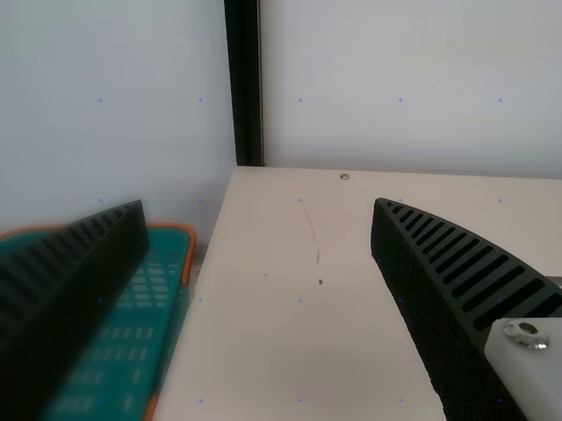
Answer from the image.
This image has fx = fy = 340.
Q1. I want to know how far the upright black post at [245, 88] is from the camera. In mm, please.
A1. 471 mm.

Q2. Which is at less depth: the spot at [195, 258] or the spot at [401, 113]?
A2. The spot at [401, 113].

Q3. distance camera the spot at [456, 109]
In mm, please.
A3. 516 mm.

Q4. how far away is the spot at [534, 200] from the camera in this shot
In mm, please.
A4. 479 mm.

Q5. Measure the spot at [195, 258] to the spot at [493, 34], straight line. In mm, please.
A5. 565 mm.

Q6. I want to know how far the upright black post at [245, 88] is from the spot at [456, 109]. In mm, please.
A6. 318 mm.

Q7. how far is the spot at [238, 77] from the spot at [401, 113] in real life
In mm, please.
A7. 252 mm.

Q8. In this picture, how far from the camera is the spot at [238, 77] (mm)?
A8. 460 mm.

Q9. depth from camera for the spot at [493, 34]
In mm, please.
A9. 454 mm.

